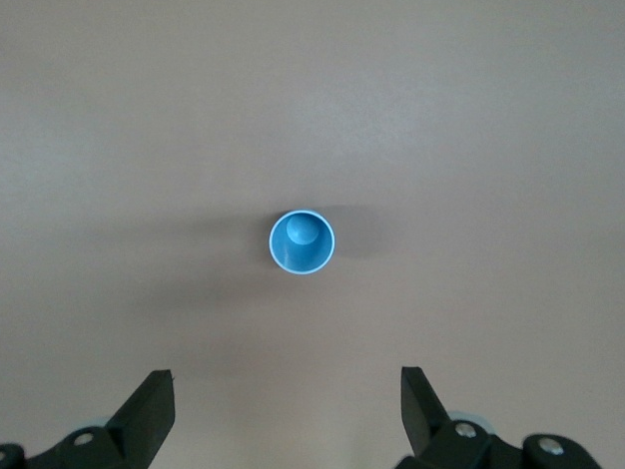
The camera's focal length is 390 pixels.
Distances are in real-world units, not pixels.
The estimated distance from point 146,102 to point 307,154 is 23.3 cm.
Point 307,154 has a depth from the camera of 54.2 cm.
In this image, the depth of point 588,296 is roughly 57.6 cm.
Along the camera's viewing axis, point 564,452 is 9.2 cm out.
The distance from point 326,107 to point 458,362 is 43.4 cm.
